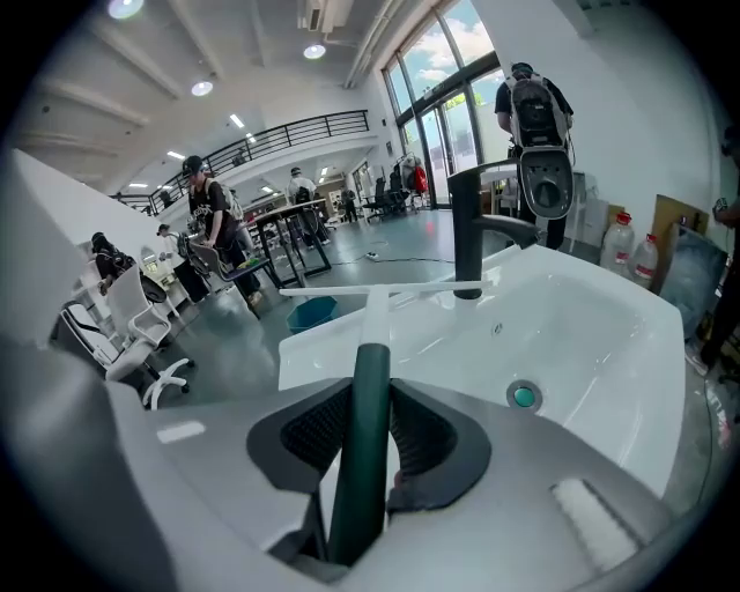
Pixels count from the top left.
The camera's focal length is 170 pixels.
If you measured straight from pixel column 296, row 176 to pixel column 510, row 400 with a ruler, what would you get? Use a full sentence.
As the crow flies, pixel column 296, row 176 to pixel column 510, row 400 is 3.4 m.
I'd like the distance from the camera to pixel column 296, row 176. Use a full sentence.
Pixel column 296, row 176 has a depth from the camera of 2.4 m.
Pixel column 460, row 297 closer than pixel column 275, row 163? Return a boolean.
True
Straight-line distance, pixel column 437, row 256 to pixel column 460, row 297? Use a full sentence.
From pixel column 437, row 256 to pixel column 460, row 297 it is 1.4 m.
